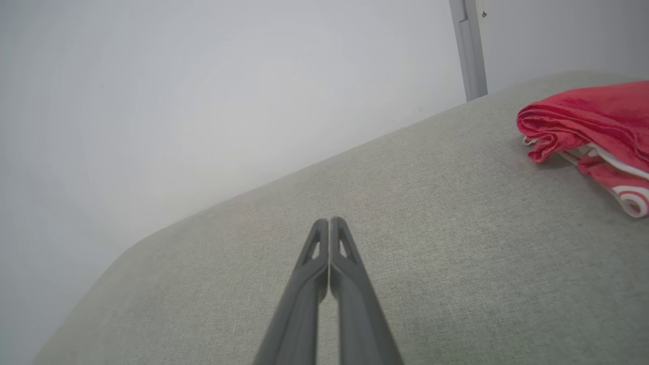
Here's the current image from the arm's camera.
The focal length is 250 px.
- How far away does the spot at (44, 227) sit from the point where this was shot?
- Maybe 0.796 meters.
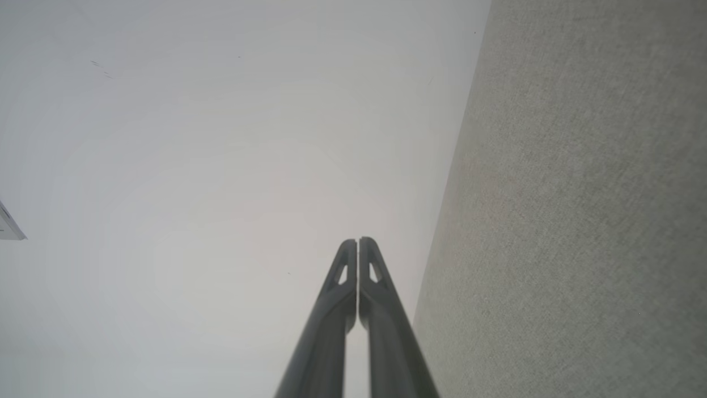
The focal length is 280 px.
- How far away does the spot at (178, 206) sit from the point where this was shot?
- Maybe 0.582 meters.
